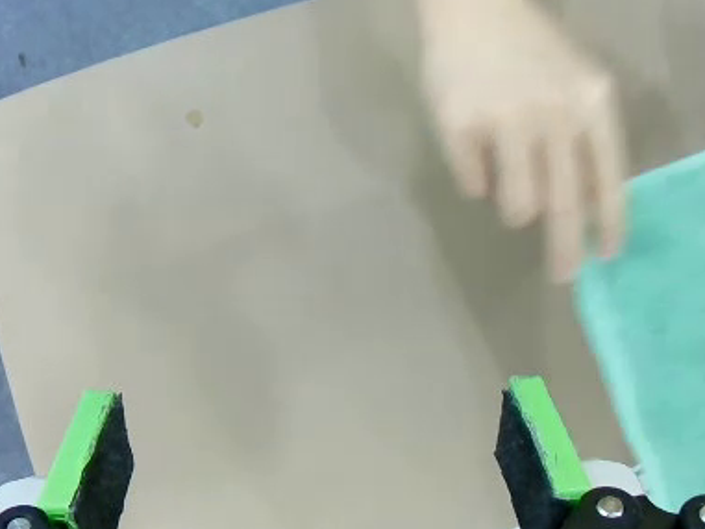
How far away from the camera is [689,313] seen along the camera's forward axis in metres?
0.378

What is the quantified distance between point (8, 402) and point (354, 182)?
1.144 metres

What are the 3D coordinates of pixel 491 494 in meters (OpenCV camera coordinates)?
(0.134, 0.221, 0.609)

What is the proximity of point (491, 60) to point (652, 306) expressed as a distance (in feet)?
0.565

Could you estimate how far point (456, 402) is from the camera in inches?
24.69

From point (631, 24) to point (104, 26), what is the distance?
4.594 feet

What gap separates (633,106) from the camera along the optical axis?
28.50 inches

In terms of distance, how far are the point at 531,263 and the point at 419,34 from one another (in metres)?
0.283

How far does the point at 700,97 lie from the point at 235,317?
1.999ft

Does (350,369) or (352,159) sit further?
(352,159)

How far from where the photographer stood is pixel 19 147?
64.4cm

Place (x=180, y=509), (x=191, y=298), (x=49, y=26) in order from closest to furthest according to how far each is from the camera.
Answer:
(x=180, y=509) → (x=191, y=298) → (x=49, y=26)

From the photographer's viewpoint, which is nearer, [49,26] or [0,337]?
[0,337]

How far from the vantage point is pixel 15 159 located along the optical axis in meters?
0.640

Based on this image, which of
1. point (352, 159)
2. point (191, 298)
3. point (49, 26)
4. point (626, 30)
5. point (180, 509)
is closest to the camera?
point (180, 509)

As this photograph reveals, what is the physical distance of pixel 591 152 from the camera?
328mm

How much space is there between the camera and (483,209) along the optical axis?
0.675 meters

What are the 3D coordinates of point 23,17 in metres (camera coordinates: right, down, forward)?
(-0.924, -0.687, 1.638)

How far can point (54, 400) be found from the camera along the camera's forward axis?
589mm

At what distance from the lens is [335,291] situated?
0.641m

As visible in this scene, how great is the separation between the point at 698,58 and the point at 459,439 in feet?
1.840

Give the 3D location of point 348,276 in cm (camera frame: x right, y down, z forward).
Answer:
(-0.3, 1.2, 64.6)

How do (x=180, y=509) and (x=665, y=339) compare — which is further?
(x=180, y=509)
